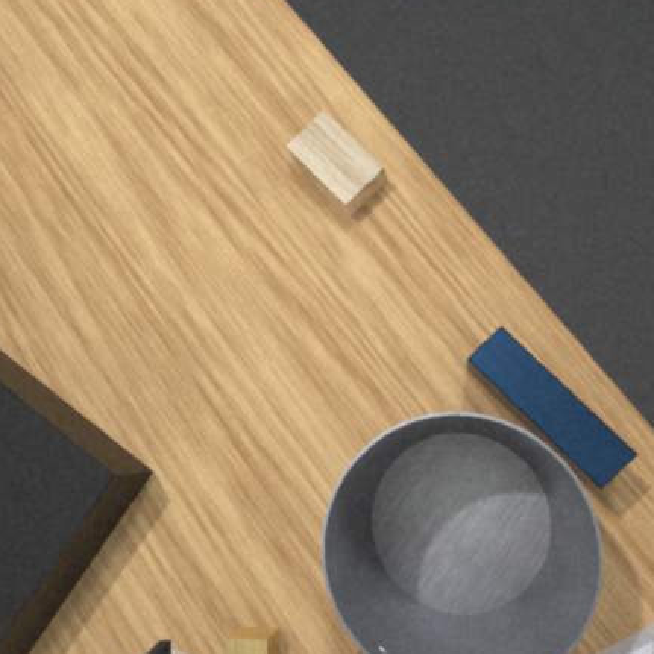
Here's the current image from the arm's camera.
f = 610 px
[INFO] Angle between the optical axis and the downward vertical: 17°
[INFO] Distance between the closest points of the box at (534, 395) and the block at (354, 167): 91 millimeters
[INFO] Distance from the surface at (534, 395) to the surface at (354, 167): 133 millimeters
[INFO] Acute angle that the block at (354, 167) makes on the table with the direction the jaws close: 47°
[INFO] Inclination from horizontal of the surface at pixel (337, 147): 0°
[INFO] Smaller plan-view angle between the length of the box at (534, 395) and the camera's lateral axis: 47°
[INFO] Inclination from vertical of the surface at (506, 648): 2°
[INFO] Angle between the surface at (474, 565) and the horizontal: 0°
